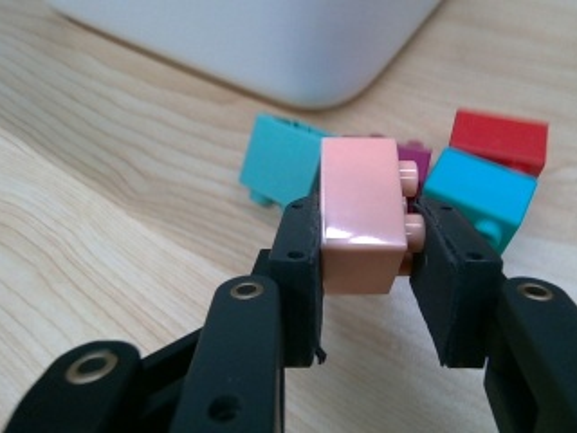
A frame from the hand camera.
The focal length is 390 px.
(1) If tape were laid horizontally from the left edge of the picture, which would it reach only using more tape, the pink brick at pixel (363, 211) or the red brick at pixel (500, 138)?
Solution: the red brick
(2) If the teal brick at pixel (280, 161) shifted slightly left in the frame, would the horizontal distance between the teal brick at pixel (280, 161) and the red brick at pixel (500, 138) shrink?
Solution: no
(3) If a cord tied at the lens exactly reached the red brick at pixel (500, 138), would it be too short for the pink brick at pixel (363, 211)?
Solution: no
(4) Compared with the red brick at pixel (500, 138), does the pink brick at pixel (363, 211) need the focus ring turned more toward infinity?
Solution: no
